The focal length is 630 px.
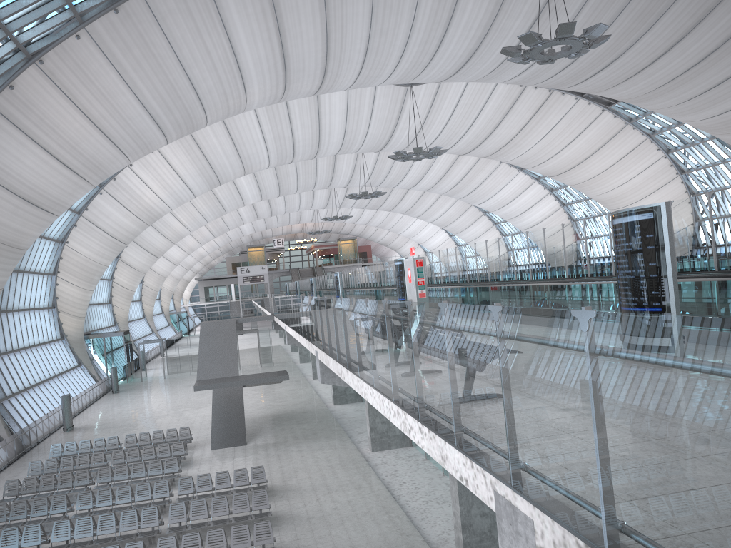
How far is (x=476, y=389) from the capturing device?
407 cm

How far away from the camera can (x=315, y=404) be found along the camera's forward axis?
33598mm

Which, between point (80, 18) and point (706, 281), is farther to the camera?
point (80, 18)

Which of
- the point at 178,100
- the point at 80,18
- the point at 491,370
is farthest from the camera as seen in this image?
the point at 178,100

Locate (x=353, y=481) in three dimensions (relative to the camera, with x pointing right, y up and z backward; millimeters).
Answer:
(-394, -6541, -19968)

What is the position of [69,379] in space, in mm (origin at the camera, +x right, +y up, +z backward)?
(-19195, -6831, -41068)

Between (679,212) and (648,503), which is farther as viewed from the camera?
(679,212)

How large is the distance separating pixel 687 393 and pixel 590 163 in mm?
52821

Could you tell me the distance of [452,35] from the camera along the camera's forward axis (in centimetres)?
2949

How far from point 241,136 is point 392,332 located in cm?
3947

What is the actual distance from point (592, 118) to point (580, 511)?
1918 inches

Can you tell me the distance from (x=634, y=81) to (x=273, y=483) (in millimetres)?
28573

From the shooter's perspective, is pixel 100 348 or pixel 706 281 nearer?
pixel 706 281

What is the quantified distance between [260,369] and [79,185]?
25022 mm

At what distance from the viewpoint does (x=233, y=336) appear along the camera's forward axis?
95.9 ft

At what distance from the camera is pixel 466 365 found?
422 centimetres

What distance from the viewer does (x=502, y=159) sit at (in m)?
54.5

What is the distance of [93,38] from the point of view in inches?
900

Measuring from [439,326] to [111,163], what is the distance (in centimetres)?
2770

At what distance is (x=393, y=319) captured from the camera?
616 cm

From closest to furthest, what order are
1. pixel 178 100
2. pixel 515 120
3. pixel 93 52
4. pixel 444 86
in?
1. pixel 93 52
2. pixel 178 100
3. pixel 444 86
4. pixel 515 120

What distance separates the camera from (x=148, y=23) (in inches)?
924

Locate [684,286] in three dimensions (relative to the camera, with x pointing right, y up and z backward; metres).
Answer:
(4.52, -0.18, -8.97)
